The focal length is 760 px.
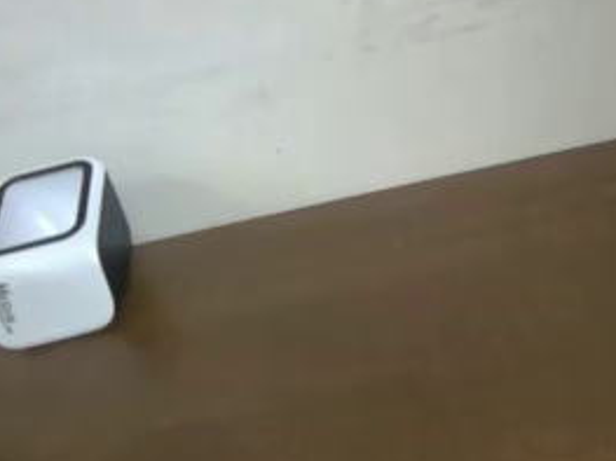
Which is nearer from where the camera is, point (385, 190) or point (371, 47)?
point (371, 47)

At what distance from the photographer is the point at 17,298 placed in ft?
1.754

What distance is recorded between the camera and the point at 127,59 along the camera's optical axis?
0.606 m

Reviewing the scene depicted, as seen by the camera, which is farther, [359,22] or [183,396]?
[359,22]

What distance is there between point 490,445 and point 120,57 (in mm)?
417

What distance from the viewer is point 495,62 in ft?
1.929

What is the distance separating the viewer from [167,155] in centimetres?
63.8

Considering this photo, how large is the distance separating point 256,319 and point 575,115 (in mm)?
309

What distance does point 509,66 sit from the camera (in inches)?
23.19

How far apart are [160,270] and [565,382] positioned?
35.0 cm

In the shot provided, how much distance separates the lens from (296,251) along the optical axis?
579 mm

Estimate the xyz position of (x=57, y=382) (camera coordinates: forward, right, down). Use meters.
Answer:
(0.501, -0.157, 0.097)

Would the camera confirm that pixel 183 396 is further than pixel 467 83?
No

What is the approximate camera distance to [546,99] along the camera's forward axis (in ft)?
1.963

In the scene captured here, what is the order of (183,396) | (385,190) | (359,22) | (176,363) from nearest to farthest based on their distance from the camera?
1. (183,396)
2. (176,363)
3. (359,22)
4. (385,190)

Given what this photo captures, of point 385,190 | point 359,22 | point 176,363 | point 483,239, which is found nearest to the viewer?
point 176,363

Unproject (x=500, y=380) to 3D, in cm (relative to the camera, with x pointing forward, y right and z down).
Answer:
(37.9, 9.9, 7.7)

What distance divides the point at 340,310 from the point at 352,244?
88 mm

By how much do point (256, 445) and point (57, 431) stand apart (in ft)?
0.435

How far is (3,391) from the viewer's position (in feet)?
1.675

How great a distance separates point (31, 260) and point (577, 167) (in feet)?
1.323

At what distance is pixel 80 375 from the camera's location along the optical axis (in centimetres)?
50.3

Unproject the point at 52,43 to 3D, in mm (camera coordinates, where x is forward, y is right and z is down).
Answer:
(604, -190, -141)
